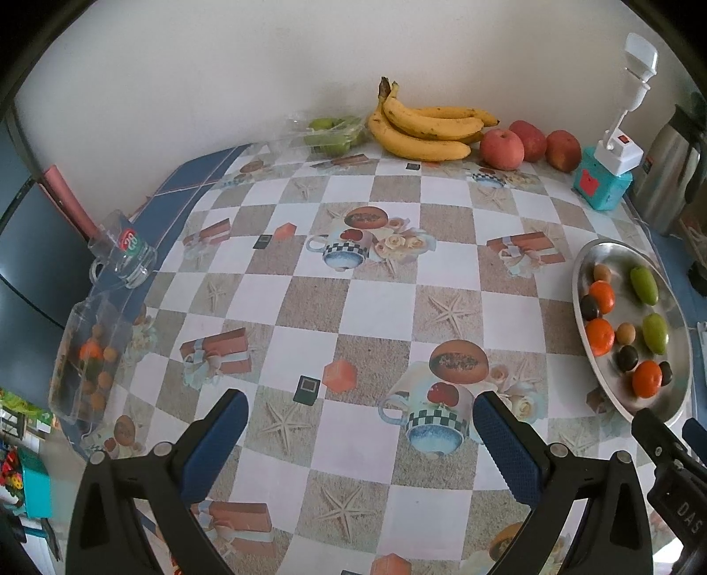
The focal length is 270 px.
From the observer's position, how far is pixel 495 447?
84mm

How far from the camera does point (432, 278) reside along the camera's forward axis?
26.8cm

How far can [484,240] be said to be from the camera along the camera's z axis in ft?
0.93

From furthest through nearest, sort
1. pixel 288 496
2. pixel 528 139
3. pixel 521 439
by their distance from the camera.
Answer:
pixel 528 139, pixel 288 496, pixel 521 439

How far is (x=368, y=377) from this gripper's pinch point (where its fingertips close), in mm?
102

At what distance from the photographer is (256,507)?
177 millimetres

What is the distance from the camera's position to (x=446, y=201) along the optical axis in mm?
316

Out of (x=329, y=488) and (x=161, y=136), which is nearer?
(x=329, y=488)

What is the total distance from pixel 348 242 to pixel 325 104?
0.37 meters

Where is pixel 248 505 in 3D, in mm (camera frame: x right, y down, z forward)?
(-96, 169, 179)

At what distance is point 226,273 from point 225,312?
60 millimetres

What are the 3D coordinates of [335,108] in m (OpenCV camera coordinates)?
(-0.047, -0.412, 0.437)

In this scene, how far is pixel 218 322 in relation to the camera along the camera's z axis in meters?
0.28

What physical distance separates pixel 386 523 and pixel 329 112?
643 millimetres

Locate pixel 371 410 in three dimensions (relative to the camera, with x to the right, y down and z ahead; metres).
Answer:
(0.011, 0.082, 0.215)

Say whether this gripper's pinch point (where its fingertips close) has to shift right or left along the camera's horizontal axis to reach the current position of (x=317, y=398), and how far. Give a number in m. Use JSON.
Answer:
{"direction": "left", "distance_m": 0.035}

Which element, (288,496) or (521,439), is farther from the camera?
(288,496)

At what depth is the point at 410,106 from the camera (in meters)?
0.40

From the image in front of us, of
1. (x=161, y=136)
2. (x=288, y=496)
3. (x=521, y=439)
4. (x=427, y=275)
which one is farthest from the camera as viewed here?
(x=161, y=136)

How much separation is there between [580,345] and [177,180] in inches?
32.54

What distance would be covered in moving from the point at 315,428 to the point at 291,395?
0.123 feet

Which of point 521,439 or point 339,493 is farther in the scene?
point 339,493

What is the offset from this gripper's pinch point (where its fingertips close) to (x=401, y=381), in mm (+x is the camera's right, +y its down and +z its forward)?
(37, 24, 93)

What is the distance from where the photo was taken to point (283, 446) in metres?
0.21

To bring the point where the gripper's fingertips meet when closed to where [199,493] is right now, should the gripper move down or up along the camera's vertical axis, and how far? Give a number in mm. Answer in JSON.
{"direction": "down", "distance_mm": 22}

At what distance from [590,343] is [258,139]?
710mm

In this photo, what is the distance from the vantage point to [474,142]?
371 millimetres
